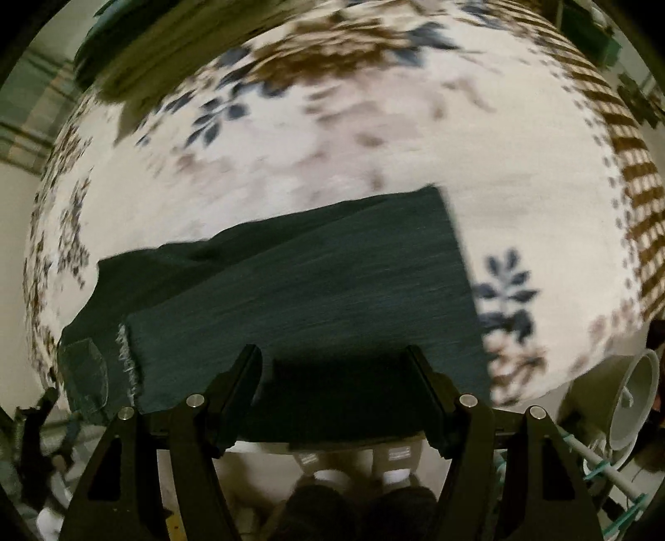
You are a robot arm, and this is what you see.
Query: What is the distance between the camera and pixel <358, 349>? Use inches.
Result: About 5.9 inches.
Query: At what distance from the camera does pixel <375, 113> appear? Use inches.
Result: About 6.3 inches.
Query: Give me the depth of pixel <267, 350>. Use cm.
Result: About 16.0 centimetres.
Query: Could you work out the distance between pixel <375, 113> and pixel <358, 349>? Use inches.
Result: About 6.4 inches.
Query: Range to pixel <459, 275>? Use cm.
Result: About 14.4 centimetres.
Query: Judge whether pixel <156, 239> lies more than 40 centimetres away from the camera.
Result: No.
